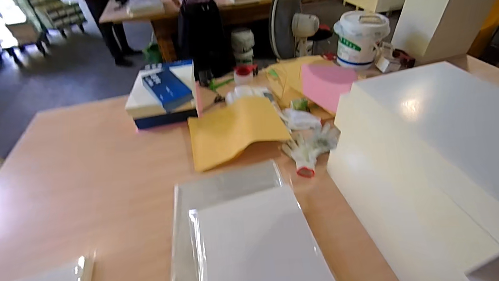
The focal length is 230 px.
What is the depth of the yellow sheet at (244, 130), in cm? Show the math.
Endpoints: (191, 147), (278, 113)
True size ≈ 38.3 cm
Apparent size = √((278 - 191)² + (147 - 113)²) = 93 px
Distance from the camera = focal length × true size / apparent size = 230 × 38.3 / 93 = 94.7 cm
